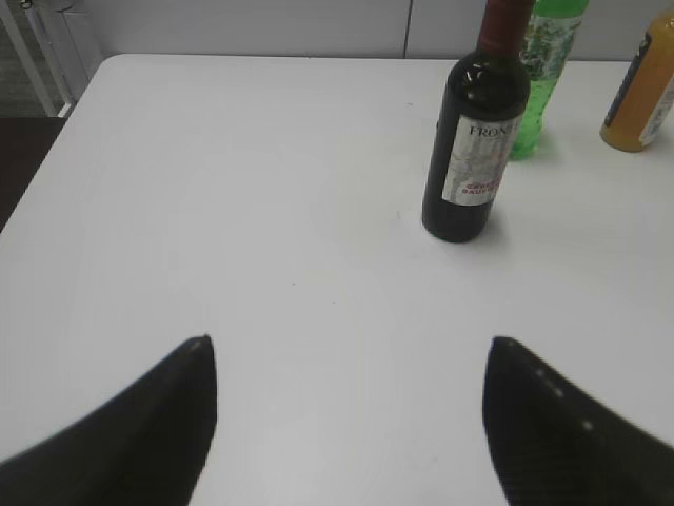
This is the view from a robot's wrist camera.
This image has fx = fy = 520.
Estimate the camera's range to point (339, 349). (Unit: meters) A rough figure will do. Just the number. 0.38
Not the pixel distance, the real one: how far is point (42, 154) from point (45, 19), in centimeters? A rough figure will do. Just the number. 23
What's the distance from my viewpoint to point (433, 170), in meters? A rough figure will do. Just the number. 0.42
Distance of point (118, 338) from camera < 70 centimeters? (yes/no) Yes.
